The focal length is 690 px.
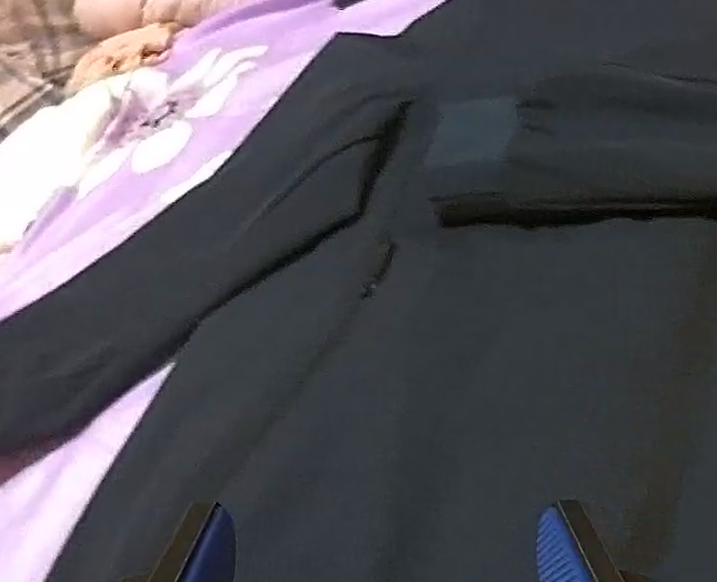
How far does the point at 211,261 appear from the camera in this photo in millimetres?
382

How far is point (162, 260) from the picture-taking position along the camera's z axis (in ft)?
1.350

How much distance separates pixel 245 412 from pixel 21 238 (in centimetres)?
42.2

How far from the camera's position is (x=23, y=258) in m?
0.576

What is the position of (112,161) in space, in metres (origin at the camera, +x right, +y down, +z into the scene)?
(-0.243, -0.130, 0.644)

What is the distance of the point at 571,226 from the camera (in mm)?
285

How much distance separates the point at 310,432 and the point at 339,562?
62 millimetres

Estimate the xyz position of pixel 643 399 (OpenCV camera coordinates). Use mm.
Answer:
(93, 35, 209)

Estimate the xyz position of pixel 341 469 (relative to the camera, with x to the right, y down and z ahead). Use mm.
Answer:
(-6, 65, 245)

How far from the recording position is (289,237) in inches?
14.20

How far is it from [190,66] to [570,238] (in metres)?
0.599

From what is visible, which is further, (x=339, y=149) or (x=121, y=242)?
(x=121, y=242)

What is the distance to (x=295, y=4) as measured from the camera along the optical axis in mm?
716

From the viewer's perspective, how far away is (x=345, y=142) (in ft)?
1.289

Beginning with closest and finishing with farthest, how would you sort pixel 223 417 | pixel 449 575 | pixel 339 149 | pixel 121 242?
pixel 449 575 < pixel 223 417 < pixel 339 149 < pixel 121 242

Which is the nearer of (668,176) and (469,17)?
(668,176)

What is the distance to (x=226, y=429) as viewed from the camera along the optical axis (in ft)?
0.947

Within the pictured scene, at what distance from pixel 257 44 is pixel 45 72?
47.8 centimetres

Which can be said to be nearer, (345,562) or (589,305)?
(345,562)

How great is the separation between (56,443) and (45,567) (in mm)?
84

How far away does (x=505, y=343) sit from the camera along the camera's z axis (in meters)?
0.255

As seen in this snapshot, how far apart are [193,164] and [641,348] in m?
0.417

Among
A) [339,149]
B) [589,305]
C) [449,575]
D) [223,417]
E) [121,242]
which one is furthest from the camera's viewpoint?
[121,242]
